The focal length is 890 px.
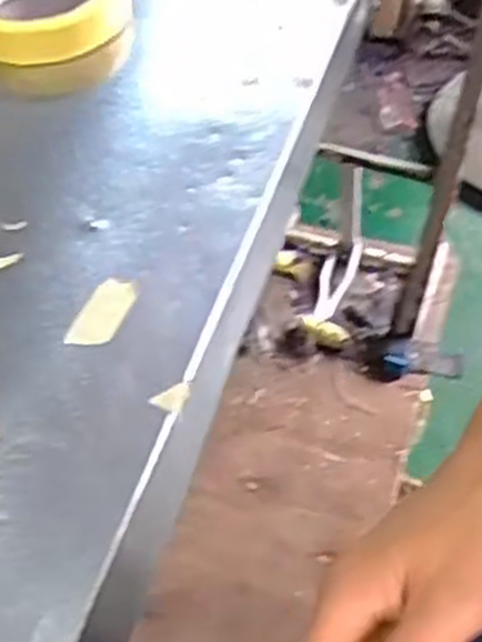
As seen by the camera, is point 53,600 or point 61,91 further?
point 61,91

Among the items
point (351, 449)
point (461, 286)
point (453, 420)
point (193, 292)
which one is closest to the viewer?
point (193, 292)

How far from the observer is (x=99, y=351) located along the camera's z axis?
41.2 cm

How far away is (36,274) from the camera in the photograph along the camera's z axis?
451 mm

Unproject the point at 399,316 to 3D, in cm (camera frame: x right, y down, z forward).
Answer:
(20.2, -0.3, 116.1)

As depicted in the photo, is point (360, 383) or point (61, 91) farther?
point (360, 383)

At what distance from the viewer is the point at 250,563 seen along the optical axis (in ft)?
3.250

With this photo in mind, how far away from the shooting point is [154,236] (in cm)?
46.7

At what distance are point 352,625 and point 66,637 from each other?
10.7 centimetres

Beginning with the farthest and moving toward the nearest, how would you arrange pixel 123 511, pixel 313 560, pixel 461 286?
pixel 461 286, pixel 313 560, pixel 123 511

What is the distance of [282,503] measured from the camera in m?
1.056

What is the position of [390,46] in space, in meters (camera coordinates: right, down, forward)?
(0.296, -0.536, 1.895)

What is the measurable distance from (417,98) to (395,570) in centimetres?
162.9

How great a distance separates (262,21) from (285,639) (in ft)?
2.019

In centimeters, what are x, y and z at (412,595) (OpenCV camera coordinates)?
(6.2, 9.9, 31.2)

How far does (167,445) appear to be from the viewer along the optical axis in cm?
37.8

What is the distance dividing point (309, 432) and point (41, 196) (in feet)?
2.295

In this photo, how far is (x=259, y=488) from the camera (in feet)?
3.515

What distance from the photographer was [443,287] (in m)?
1.319

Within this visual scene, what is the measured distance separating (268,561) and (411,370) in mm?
342

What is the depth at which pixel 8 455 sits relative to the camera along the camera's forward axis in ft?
1.219

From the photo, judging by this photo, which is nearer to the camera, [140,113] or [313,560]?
[140,113]

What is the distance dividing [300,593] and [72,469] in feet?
2.164
